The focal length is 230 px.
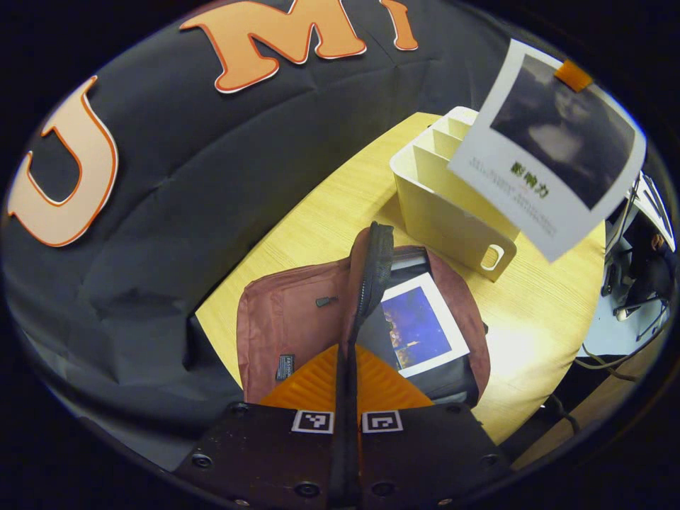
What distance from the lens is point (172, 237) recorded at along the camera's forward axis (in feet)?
1.134

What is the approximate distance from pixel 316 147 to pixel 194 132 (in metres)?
0.312

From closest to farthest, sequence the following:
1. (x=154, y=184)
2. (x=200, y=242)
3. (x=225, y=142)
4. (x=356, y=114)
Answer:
1. (x=154, y=184)
2. (x=225, y=142)
3. (x=200, y=242)
4. (x=356, y=114)

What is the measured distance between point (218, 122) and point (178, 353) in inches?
22.01

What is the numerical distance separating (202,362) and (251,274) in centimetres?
29.6

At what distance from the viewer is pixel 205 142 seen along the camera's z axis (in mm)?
289

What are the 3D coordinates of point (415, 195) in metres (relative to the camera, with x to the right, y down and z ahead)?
(0.120, -0.108, 0.337)

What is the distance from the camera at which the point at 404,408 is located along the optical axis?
0.071 m

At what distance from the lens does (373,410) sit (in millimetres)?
71

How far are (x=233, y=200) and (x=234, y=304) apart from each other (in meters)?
0.286

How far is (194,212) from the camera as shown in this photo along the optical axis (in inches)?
14.10

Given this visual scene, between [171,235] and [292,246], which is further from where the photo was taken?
[292,246]

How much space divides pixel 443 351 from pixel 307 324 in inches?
8.49

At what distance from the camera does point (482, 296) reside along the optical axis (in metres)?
0.350

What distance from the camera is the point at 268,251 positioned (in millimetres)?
561

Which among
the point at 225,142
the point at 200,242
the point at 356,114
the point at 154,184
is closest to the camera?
the point at 154,184

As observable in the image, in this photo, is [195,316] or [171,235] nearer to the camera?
[171,235]

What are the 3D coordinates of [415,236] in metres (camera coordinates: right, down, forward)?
(0.159, -0.045, 0.457)

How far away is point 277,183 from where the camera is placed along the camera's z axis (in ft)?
1.605

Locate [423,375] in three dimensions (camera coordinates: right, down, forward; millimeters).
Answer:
(123, 198, 270)

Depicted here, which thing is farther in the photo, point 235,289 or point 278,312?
point 235,289

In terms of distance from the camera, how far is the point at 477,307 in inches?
12.34

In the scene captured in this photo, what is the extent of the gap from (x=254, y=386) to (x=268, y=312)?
14.4 centimetres
